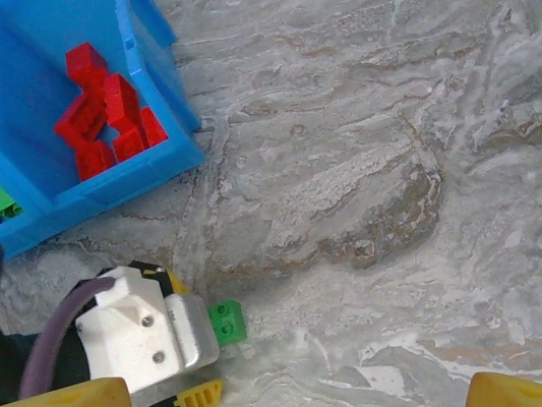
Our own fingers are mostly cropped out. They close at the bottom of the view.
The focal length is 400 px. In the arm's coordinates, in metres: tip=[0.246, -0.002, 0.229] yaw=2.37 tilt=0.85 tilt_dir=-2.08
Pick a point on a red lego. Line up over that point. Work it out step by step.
Red lego: pixel (96, 158)
Going straight down, the gripper lands at: (384, 396)
Gap right in the image ~ -0.270 m
Gap up in the image ~ 0.236 m
Image right, in the arm's axes = (cos(yaw), sin(yaw)) = (cos(2.37), sin(2.37)) = (-0.717, 0.697)
Image up, in the arm's axes = (-sin(yaw), cos(yaw)) = (-0.697, -0.717)
Move = gap right * image right + gap up * image up = -0.270 * (-0.717, 0.697) + 0.236 * (-0.697, -0.717) = (0.029, -0.357) m
Target = tip + move = (0.246, -0.002) + (0.029, -0.357) = (0.275, -0.359) m
Distance to move = sqrt(0.029**2 + (-0.357)**2) = 0.358 m
Lined up before the move (within 0.02 m)? 0.358 >= 0.02, so no
